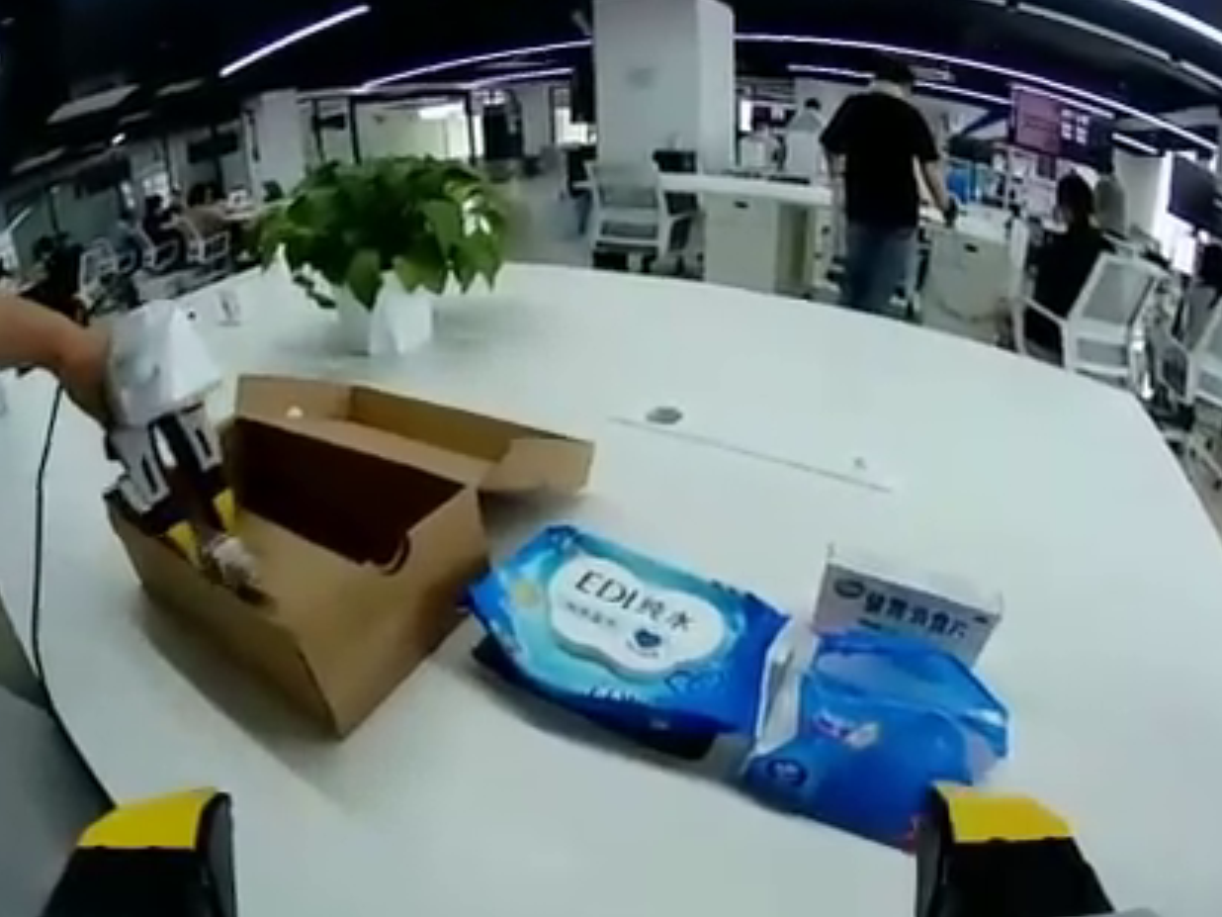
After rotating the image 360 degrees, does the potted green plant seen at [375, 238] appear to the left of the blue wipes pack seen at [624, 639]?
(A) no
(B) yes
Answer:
(B)
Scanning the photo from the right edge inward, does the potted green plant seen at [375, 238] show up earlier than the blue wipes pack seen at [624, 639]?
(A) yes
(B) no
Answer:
(B)
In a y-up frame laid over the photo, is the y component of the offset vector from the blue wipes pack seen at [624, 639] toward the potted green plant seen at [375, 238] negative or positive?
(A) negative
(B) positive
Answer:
(B)
